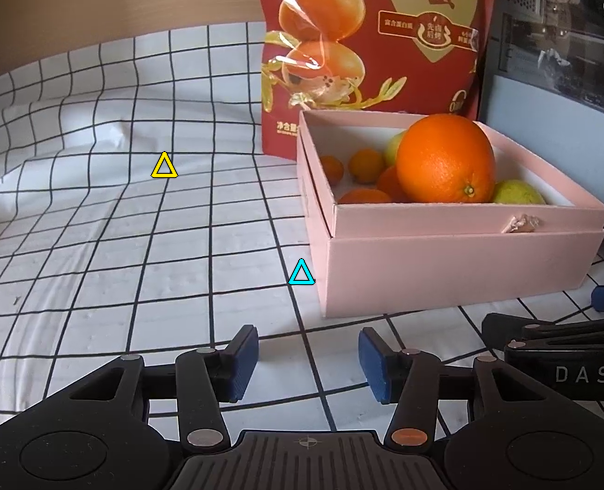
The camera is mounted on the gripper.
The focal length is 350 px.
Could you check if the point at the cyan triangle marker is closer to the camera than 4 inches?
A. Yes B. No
B
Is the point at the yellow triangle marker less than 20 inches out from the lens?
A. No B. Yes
B
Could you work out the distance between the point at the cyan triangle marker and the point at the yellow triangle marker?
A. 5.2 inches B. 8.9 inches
B
